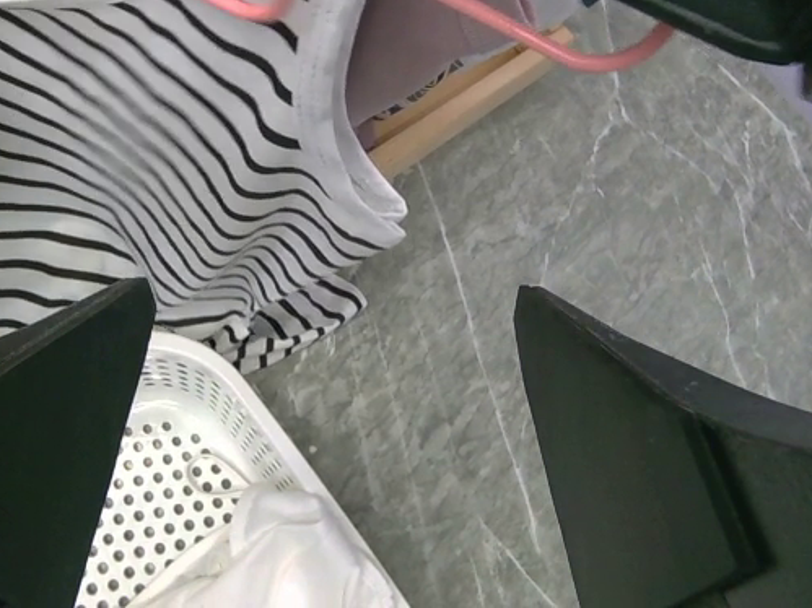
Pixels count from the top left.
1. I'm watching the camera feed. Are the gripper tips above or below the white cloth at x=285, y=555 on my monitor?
Above
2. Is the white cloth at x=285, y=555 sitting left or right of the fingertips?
Left
